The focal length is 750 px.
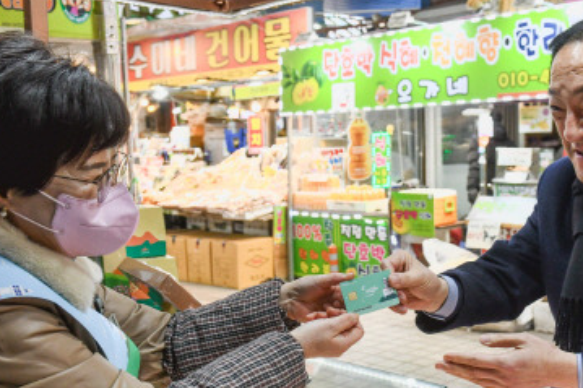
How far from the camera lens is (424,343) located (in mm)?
6351

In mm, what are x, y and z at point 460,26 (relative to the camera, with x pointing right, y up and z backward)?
(1496, 1474, -6708)

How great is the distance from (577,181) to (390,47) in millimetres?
5858

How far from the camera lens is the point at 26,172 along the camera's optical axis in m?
1.32

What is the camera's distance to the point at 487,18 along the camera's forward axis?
21.2 ft

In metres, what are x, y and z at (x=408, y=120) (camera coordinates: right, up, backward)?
(1.27, 0.79, -8.16)

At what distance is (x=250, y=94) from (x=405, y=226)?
221 inches

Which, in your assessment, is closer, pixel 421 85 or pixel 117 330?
pixel 117 330

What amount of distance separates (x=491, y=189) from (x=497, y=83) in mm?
1081

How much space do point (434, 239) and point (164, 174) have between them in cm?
519

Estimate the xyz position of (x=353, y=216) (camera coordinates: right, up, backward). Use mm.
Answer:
(633, -234, -7668)

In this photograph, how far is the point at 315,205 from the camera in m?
8.11

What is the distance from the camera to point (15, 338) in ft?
3.77

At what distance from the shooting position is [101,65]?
12.4 feet

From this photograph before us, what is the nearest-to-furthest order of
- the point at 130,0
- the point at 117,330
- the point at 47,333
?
1. the point at 47,333
2. the point at 117,330
3. the point at 130,0

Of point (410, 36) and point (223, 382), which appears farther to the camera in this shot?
point (410, 36)

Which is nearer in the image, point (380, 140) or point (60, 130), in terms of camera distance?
point (60, 130)

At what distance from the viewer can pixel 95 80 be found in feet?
4.45

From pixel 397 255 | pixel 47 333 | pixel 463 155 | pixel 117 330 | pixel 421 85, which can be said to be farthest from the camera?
pixel 463 155

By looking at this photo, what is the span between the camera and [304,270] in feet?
27.5

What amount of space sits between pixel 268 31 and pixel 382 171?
98.2 inches

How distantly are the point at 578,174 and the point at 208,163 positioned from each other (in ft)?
38.6

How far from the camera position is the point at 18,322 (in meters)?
1.16
